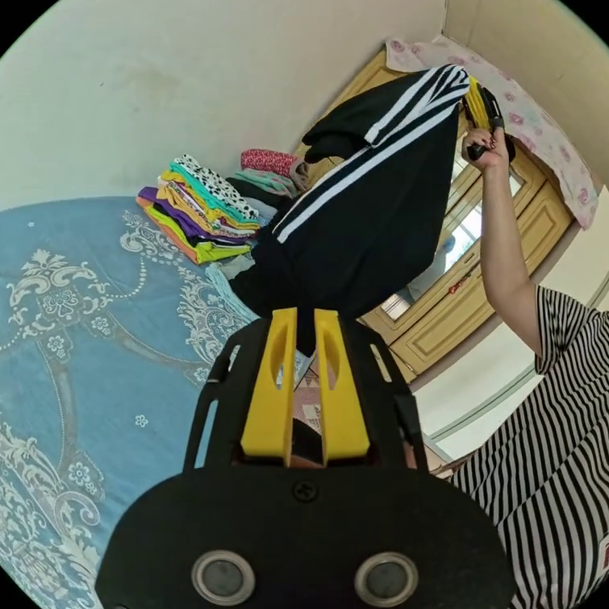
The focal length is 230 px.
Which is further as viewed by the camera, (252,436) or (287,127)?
(287,127)

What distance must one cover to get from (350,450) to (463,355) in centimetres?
180.9

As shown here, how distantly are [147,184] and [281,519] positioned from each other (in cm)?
116.8

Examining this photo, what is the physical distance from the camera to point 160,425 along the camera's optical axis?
328 mm

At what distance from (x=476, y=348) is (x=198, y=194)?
6.173ft

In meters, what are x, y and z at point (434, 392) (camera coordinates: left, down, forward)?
(-1.069, 0.706, 1.594)

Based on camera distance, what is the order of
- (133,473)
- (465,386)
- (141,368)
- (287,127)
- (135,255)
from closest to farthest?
1. (133,473)
2. (141,368)
3. (135,255)
4. (287,127)
5. (465,386)

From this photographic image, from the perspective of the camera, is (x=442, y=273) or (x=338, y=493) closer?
(x=338, y=493)

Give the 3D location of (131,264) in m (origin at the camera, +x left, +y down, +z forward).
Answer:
(0.505, -0.122, 0.545)

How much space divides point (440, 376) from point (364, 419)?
1.871 metres

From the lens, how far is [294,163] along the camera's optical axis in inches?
39.26

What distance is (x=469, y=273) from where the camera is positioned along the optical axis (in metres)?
1.306

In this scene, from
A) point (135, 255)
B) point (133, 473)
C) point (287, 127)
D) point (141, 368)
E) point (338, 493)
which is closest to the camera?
point (338, 493)

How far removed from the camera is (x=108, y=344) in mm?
362

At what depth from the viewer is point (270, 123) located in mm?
1104

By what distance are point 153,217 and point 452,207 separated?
1655 millimetres

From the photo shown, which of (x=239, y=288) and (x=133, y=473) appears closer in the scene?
(x=133, y=473)

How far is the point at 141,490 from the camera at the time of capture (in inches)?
8.65

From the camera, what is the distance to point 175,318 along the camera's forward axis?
530 millimetres

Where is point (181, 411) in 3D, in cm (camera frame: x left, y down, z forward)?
(24.3, 20.7, 37.5)

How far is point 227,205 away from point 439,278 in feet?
4.581

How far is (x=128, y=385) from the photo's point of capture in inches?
13.43

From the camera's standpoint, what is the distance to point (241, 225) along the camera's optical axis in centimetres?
84.8
